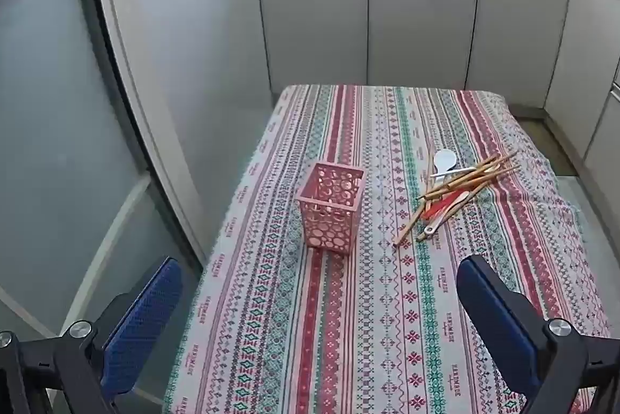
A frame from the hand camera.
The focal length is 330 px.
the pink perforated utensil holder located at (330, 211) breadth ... 7 centimeters
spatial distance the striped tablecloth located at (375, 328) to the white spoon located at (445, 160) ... 36 centimeters
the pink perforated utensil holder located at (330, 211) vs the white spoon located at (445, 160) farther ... the white spoon
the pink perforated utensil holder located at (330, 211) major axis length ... 12 centimeters
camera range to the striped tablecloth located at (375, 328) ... 36 centimeters
